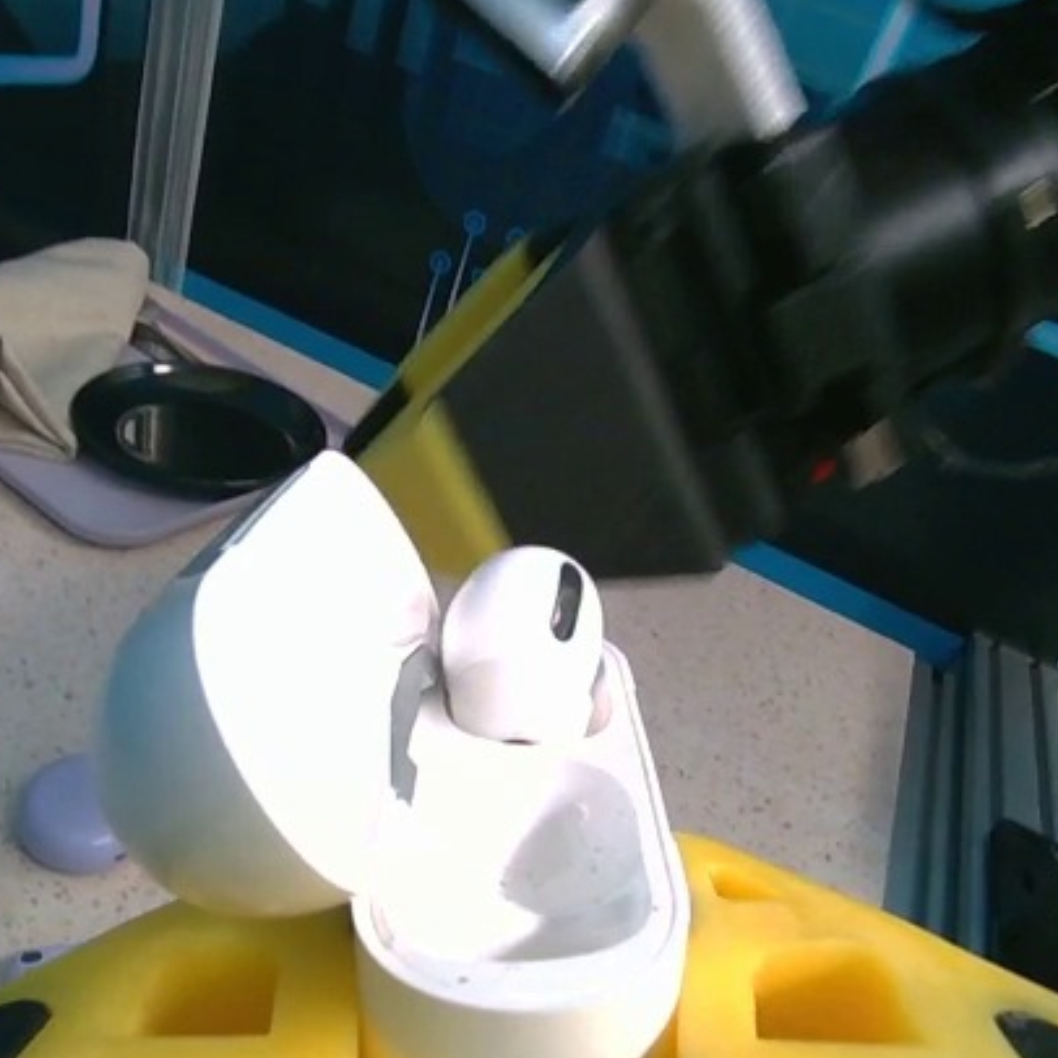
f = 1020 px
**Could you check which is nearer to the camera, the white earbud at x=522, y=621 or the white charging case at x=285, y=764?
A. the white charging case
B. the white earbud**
A

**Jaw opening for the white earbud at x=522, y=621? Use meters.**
0.014 meters

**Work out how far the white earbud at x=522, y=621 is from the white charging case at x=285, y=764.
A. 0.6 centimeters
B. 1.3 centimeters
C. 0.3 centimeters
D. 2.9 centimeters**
D

